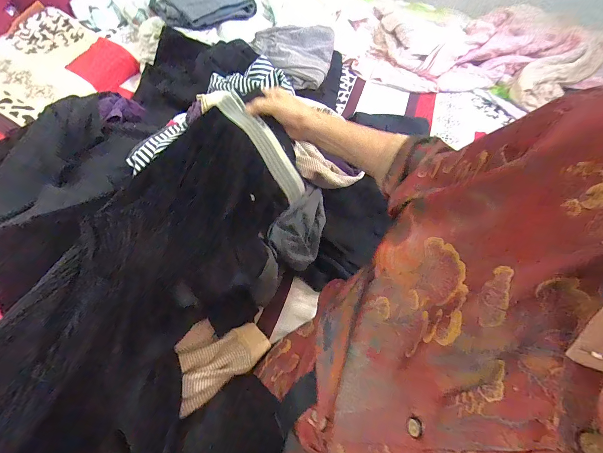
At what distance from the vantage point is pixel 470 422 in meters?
0.162

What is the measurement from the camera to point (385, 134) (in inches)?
18.57

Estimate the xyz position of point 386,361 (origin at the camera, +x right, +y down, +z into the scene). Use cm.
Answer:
(6.8, 10.8, 23.1)

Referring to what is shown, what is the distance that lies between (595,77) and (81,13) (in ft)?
6.219

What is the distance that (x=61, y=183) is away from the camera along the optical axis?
603 mm

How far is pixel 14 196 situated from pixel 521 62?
153.9cm

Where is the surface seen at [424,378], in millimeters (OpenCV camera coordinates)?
(85, 105, 200)

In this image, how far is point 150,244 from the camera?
402 millimetres

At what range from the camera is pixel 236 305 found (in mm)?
506

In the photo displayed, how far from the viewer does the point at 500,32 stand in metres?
1.062

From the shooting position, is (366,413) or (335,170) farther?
(335,170)

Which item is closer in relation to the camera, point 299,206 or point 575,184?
point 575,184

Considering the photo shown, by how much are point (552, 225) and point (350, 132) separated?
1.135 ft

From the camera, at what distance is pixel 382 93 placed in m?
1.017

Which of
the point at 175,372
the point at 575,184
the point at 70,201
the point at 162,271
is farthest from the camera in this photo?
the point at 70,201

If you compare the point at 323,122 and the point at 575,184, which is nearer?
the point at 575,184

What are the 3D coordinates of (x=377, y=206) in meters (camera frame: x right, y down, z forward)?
(0.181, -0.047, 0.686)

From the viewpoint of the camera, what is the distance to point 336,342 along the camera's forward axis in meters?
0.281

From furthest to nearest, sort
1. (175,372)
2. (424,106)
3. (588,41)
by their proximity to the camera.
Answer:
(588,41) > (424,106) > (175,372)

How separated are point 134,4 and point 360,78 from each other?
86.9 cm

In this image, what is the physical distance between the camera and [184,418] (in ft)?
1.563

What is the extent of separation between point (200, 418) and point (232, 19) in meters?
1.092

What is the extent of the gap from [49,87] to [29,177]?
1.369 feet
